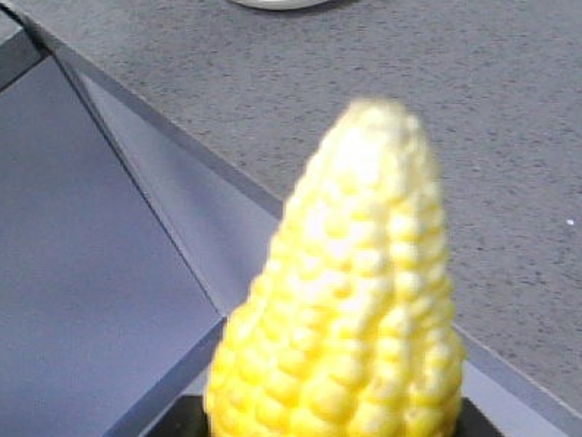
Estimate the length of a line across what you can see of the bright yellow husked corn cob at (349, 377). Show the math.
Physical size ≈ 3.7 cm
Endpoints: (213, 365), (459, 388)
Apparent size = √((459 − 213)² + (388 − 365)²) = 247 px
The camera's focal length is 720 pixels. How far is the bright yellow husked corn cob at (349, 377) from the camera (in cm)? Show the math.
Depth = focal length × physical size ÷ apparent size = 720 × 3.7 ÷ 247 = 10.8 cm
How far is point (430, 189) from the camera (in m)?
0.10
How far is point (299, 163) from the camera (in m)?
0.54
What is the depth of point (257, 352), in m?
0.10
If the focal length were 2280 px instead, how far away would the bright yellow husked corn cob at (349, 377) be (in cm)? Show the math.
Depth = focal length × physical size ÷ apparent size = 2280 × 3.7 ÷ 247 = 34.2 cm
